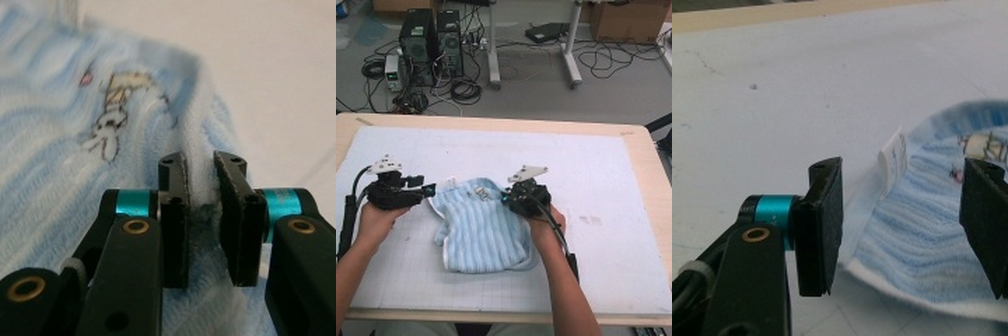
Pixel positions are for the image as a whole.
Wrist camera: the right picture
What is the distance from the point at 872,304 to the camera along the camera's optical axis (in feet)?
0.478

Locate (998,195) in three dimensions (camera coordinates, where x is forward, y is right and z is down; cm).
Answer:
(7.7, 4.2, 0.7)

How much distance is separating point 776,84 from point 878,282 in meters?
0.172

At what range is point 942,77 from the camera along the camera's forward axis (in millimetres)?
288

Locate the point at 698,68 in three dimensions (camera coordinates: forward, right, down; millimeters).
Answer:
(249, -110, -78)

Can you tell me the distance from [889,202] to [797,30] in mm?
218

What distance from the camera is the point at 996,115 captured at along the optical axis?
20.6 centimetres

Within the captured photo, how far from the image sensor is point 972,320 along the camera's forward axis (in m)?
0.140

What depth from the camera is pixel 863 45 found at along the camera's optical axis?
0.306 meters

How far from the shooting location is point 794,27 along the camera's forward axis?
31.1 cm

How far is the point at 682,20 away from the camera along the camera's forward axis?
0.303m

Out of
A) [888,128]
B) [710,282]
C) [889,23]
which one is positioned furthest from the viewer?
[889,23]

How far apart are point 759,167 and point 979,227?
0.140m

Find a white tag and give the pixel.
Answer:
[893, 158]

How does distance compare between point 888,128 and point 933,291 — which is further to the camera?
point 888,128

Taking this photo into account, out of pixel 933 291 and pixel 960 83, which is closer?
pixel 933 291

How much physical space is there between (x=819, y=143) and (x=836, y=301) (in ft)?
0.344

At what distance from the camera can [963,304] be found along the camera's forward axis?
13.5cm
